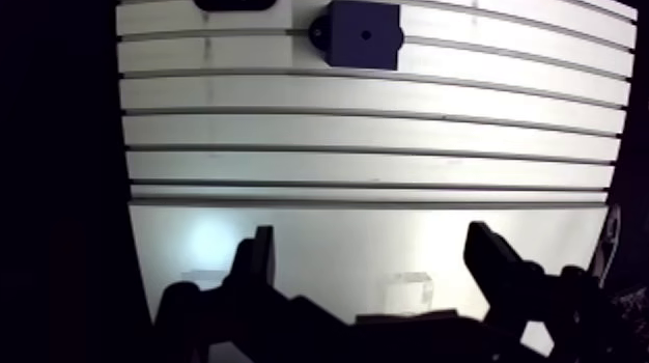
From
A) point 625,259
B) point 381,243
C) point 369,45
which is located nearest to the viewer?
point 369,45

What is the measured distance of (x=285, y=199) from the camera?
1.787 ft

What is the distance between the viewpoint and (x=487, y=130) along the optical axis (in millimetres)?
530

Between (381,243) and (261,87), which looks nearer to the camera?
(261,87)

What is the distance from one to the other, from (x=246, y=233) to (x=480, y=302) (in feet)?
1.370

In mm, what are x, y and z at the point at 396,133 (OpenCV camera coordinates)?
(96, -64, 523)

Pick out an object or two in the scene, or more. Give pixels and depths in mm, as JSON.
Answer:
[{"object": "blue block", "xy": [363, 36], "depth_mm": 414}, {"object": "slotted table", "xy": [382, 134], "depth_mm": 521}]

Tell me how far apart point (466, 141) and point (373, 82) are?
6.21 inches

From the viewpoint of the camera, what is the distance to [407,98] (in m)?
0.506

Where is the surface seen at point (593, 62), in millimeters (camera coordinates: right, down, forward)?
(426, -187, 502)

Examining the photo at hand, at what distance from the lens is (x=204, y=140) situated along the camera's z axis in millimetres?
504

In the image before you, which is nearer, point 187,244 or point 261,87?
point 261,87

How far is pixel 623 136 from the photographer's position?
0.557 meters

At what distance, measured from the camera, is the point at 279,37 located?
1.527ft

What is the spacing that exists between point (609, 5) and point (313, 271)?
25.11 inches

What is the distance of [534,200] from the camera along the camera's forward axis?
0.580 m

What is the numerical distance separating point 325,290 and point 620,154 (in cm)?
57.8

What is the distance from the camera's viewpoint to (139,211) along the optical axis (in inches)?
20.36
